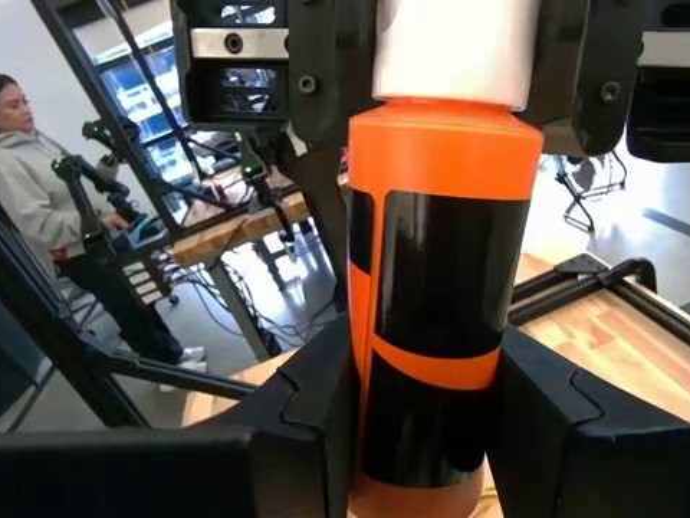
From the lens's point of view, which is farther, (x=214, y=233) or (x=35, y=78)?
(x=35, y=78)

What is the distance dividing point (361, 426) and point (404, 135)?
0.051 meters

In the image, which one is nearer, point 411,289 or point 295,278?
point 411,289

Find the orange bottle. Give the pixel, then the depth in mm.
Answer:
(434, 294), 72 mm

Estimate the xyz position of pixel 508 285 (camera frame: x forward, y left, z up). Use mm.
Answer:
(75, -27, -4)

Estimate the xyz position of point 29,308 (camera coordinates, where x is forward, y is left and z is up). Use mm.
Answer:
(571, 368, -58)

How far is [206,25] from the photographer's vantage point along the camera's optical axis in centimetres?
15.0

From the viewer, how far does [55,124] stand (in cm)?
295.4

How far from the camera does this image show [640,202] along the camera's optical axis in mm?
2413

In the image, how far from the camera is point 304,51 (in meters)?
0.096

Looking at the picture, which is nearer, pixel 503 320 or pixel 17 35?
pixel 503 320

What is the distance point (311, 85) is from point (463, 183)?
0.046 metres

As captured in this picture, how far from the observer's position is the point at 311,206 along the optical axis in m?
0.574

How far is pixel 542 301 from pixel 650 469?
0.723m

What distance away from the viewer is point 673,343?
568 mm

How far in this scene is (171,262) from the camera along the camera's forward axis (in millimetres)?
1744

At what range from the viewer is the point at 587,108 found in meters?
0.095

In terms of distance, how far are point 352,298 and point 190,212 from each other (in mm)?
2023
